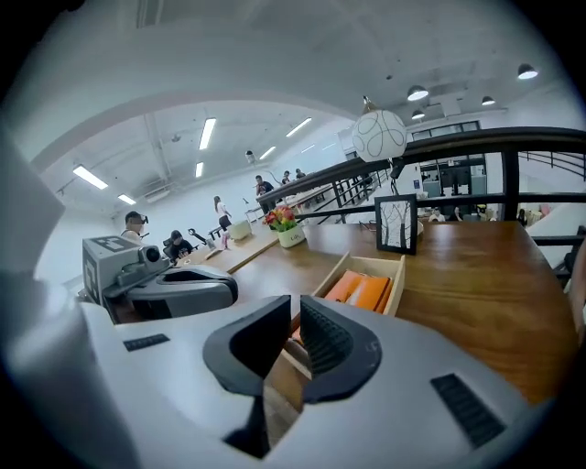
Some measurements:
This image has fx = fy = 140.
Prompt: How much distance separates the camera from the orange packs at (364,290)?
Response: 178 millimetres

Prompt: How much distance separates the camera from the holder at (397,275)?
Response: 172 millimetres

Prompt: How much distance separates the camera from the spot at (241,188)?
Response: 5225 millimetres

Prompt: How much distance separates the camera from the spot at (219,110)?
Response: 2361 millimetres

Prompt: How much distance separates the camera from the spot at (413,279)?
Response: 226 millimetres

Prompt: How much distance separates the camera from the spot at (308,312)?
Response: 86 millimetres

